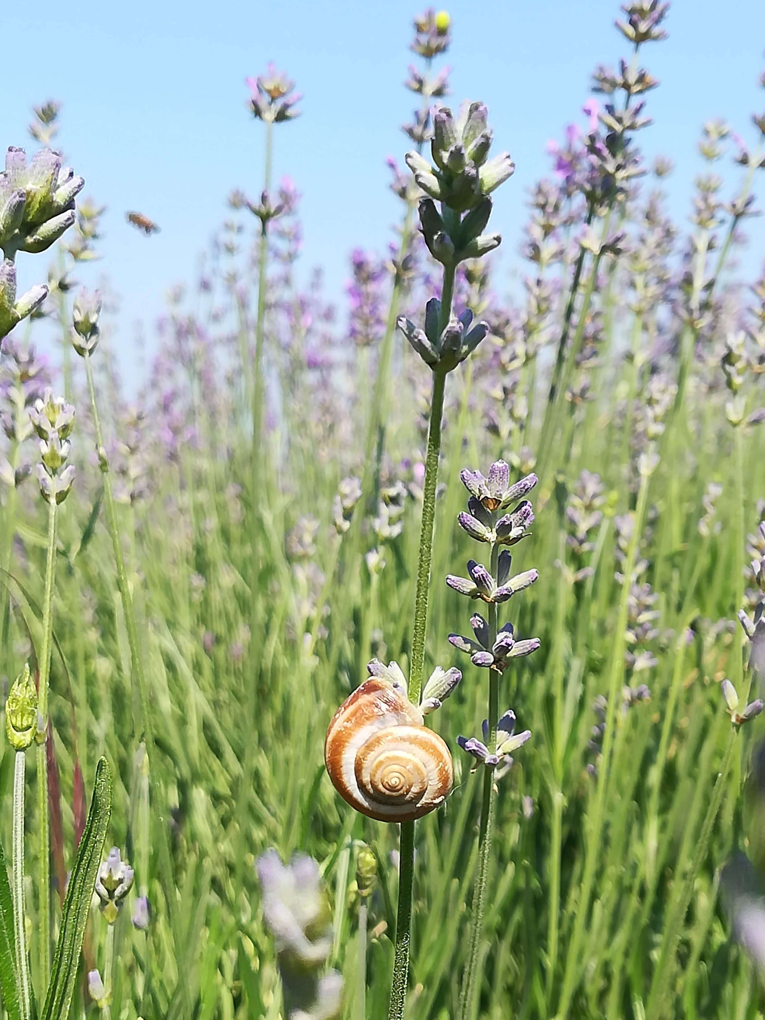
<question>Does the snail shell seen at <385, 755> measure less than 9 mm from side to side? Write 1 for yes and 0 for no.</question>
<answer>0</answer>
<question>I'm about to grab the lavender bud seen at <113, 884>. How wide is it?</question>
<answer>6 mm</answer>
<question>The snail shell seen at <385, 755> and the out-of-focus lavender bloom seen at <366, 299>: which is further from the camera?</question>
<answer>the out-of-focus lavender bloom</answer>
